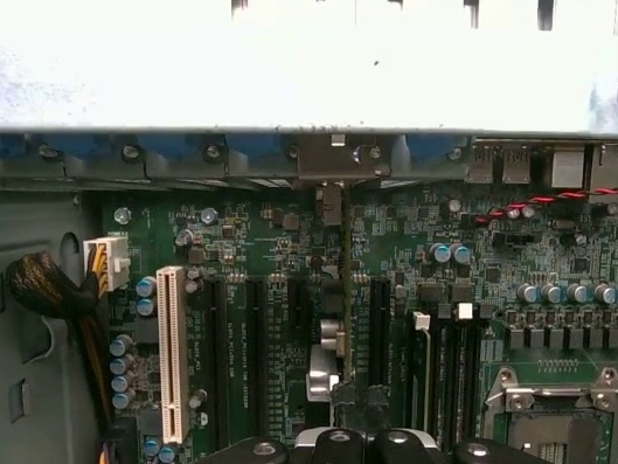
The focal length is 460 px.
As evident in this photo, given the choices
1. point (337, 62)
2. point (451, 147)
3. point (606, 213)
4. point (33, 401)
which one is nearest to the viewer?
point (337, 62)

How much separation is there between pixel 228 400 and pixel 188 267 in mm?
72

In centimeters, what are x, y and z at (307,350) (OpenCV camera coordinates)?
(-0.1, 6.1, 23.3)

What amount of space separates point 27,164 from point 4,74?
0.159 feet

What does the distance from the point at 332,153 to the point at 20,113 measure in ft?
0.22

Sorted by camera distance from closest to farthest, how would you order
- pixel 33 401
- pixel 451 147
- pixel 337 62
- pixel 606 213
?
pixel 337 62 → pixel 451 147 → pixel 33 401 → pixel 606 213

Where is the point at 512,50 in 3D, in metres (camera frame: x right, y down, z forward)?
(0.034, -0.030, 0.076)

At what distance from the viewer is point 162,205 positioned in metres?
0.23

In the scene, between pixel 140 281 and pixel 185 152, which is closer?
pixel 185 152

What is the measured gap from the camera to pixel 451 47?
7.6 cm

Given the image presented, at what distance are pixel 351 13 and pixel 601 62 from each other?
0.18 metres

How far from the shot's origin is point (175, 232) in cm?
23.1

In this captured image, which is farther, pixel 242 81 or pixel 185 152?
pixel 185 152

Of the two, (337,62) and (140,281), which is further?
(140,281)

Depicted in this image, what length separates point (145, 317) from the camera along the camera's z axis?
23.0 centimetres

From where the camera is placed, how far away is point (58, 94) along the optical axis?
0.08m

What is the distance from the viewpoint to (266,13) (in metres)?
0.24

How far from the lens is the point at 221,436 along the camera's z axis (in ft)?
0.77

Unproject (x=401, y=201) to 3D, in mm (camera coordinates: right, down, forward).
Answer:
(46, -15, 227)

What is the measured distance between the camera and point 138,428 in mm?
234

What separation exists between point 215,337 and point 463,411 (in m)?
0.14

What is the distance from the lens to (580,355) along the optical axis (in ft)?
0.76

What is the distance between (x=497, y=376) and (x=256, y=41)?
0.22 meters
